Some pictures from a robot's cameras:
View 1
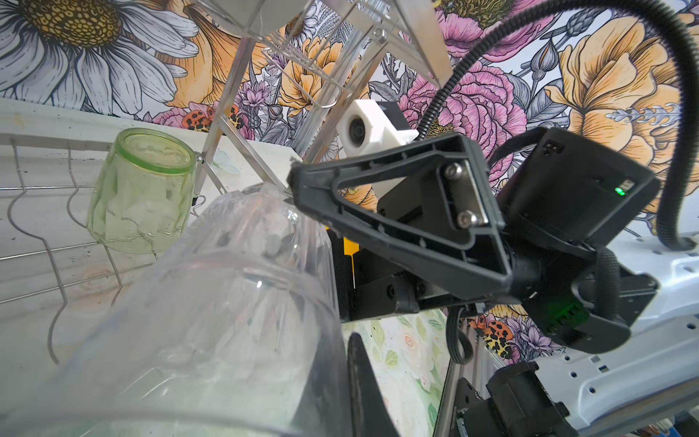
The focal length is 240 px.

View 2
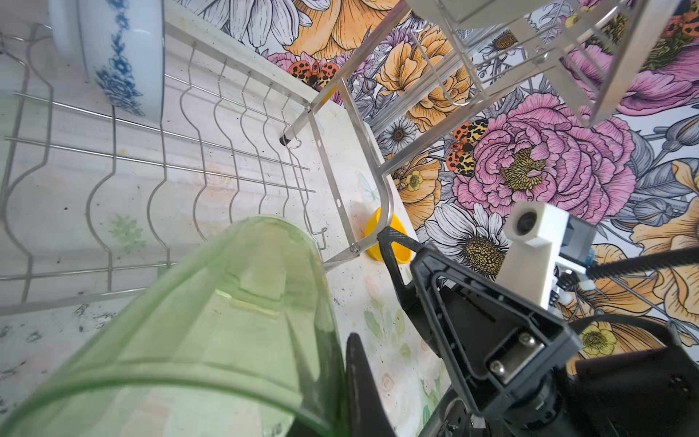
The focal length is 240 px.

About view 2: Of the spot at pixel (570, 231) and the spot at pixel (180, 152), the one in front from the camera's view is the spot at pixel (570, 231).
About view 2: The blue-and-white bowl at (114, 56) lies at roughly 16 centimetres from the camera.
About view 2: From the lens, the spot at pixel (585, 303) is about 54 centimetres away.
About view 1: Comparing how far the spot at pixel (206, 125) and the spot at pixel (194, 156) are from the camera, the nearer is the spot at pixel (194, 156).
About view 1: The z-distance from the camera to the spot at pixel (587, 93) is 51 centimetres.
